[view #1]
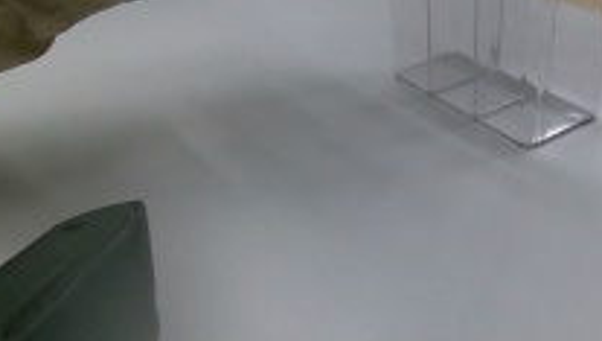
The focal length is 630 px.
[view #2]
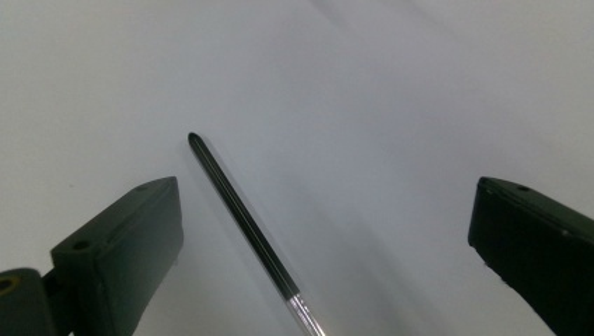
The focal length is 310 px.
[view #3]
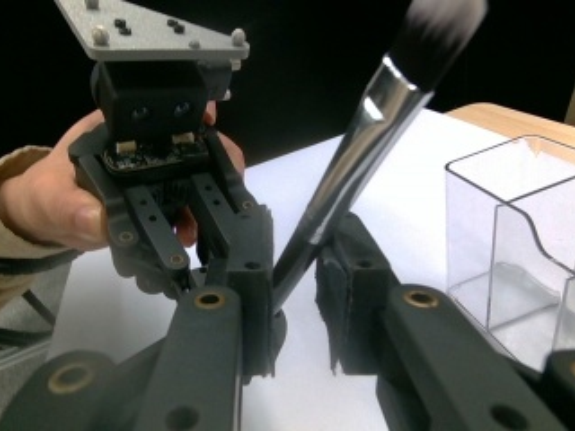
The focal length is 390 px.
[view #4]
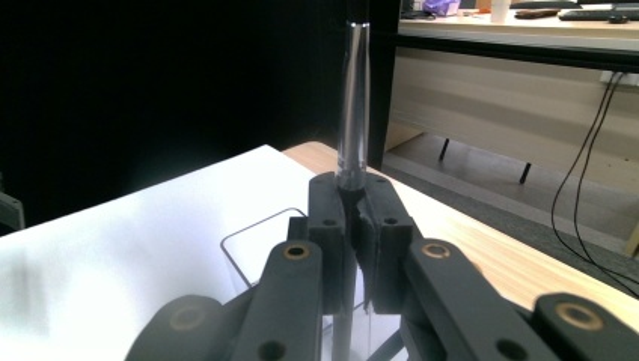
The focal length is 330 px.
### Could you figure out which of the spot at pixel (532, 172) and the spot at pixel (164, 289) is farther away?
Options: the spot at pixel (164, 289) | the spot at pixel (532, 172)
the spot at pixel (532, 172)

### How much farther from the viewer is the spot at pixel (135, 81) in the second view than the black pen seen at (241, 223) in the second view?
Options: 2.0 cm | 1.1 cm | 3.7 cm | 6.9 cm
3.7 cm

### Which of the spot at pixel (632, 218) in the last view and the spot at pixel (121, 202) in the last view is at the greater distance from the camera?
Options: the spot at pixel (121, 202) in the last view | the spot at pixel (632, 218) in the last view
the spot at pixel (632, 218) in the last view

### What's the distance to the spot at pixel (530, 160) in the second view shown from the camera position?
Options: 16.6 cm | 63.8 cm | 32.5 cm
16.6 cm

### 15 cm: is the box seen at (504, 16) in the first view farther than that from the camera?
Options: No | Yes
Yes

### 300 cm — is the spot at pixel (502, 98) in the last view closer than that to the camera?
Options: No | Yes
Yes

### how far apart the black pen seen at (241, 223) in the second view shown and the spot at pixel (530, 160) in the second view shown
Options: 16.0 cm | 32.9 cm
16.0 cm

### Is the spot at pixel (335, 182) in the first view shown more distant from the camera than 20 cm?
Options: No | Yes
Yes

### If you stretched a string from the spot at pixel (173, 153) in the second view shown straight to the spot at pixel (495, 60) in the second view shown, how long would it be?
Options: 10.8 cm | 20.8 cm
20.8 cm

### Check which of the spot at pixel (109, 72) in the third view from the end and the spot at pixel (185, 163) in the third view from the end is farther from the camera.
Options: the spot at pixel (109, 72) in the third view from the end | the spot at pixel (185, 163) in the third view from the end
the spot at pixel (109, 72) in the third view from the end

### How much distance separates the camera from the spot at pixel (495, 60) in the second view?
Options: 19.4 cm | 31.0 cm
19.4 cm

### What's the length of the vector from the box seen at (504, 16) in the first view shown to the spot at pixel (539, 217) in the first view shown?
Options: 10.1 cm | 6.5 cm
10.1 cm

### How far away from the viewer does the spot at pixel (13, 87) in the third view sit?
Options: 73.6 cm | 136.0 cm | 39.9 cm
73.6 cm

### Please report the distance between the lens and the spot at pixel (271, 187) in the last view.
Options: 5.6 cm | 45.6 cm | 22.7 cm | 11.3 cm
45.6 cm

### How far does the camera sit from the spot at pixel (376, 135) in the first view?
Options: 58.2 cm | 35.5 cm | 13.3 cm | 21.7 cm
35.5 cm

